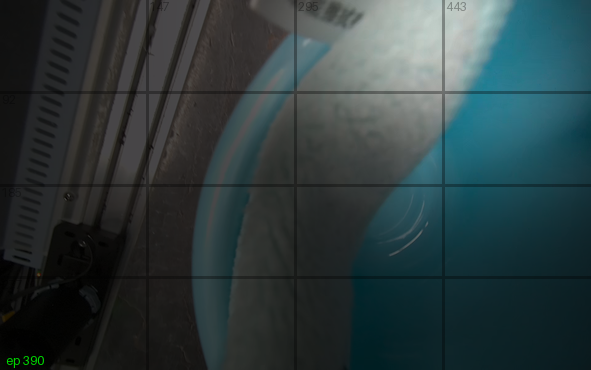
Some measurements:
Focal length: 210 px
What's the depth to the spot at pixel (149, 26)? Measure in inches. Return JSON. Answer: {"answer_in": 8.3}
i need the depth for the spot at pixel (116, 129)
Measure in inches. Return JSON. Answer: {"answer_in": 9.1}
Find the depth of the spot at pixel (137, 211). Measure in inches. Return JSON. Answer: {"answer_in": 10.1}
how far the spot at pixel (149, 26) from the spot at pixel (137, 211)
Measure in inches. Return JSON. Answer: {"answer_in": 7.6}
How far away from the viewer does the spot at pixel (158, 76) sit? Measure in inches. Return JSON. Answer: {"answer_in": 8.8}
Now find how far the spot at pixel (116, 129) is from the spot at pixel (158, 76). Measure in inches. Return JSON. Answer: {"answer_in": 2.9}
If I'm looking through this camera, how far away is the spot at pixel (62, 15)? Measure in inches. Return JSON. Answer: {"answer_in": 7.8}
